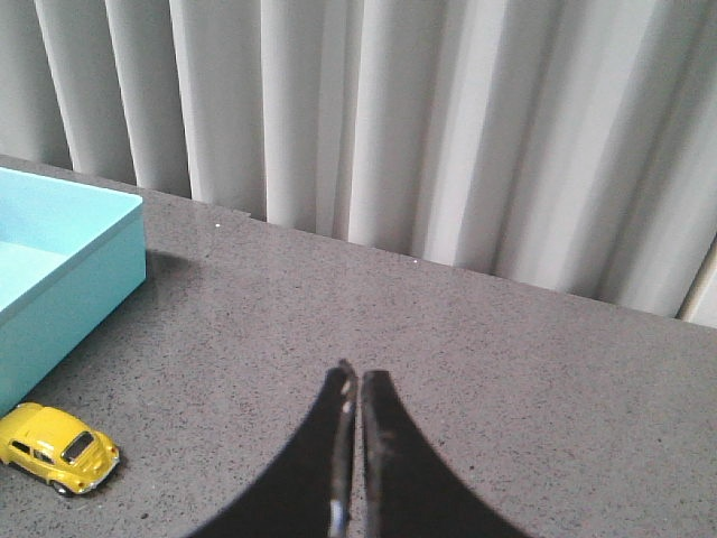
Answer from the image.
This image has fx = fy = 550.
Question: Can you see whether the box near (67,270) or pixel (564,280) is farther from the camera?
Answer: Pixel (564,280).

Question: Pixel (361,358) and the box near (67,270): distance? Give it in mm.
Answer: 287 mm.

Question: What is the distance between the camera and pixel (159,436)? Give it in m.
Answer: 0.470 m.

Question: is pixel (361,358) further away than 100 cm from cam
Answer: No.

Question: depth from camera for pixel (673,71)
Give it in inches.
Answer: 21.3 in.

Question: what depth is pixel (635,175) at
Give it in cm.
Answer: 60.2 cm.

